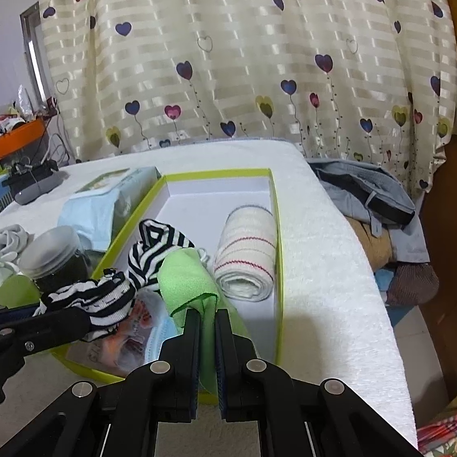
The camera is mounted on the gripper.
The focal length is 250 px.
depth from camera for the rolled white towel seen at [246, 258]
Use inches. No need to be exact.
The rolled white towel seen at [246, 258] sits about 7 inches away.
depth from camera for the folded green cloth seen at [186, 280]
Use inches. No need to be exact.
The folded green cloth seen at [186, 280] sits about 5 inches away.
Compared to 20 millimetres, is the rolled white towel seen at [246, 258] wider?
Yes
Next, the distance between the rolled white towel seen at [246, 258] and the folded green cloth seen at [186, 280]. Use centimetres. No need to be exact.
They're about 6 centimetres apart.
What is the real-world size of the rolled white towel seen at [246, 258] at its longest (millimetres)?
It's 78 millimetres long.
